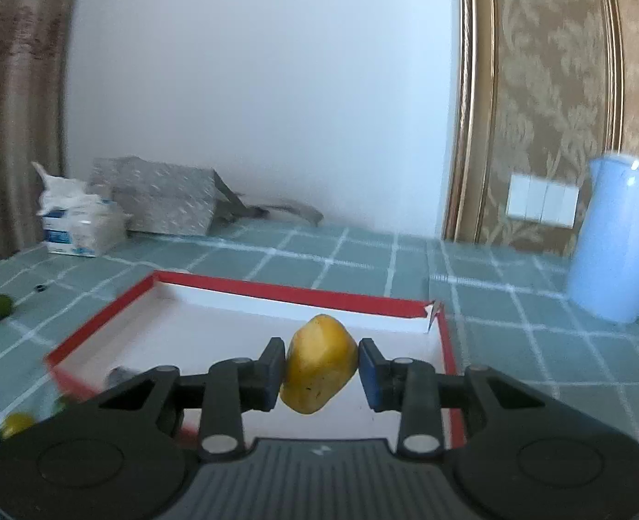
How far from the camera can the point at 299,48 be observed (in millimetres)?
706

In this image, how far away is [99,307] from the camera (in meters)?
0.349

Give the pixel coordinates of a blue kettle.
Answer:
(625, 242)

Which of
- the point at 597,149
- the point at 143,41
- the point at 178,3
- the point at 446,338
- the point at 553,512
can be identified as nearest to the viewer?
the point at 553,512

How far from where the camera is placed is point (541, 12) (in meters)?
0.469

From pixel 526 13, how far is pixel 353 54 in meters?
0.412

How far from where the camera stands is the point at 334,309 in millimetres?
353

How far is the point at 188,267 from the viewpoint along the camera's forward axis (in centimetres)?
46.9

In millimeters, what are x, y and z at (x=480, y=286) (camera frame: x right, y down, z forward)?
(230, 37, 456)

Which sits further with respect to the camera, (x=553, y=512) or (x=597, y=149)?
(x=597, y=149)

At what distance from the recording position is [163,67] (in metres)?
0.786

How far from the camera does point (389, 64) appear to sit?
26.71 inches

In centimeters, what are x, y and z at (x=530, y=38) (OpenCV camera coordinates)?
(43.5, -46.0, 50.2)

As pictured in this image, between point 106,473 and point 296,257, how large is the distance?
47.7 cm

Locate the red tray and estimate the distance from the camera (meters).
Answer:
[445, 337], 0.285 meters

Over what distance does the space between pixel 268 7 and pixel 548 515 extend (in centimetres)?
94.0

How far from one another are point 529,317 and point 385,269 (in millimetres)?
218

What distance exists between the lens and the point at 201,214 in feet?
1.843

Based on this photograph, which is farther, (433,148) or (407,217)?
(407,217)
